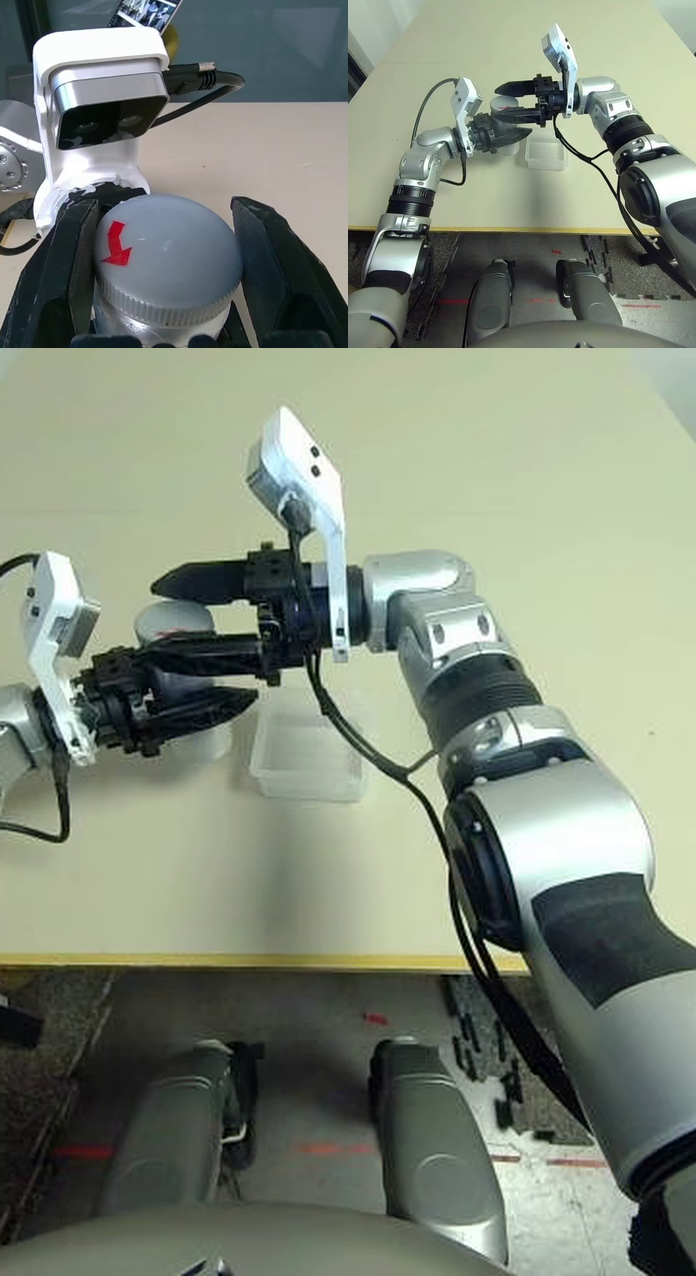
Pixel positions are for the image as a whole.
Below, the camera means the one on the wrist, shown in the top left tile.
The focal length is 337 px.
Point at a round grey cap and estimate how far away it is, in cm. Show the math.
Location: (165, 250)
Opposite edges: (95, 260), (240, 260)
Size in pixels = 240 - 95 = 145 px
Physical size ≈ 4.6 cm
Depth = focal length * physical size / size in pixels = 337 * 4.6 / 145 = 10.7 cm
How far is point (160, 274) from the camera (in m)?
0.099
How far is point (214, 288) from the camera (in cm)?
9.8
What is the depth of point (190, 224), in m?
0.112
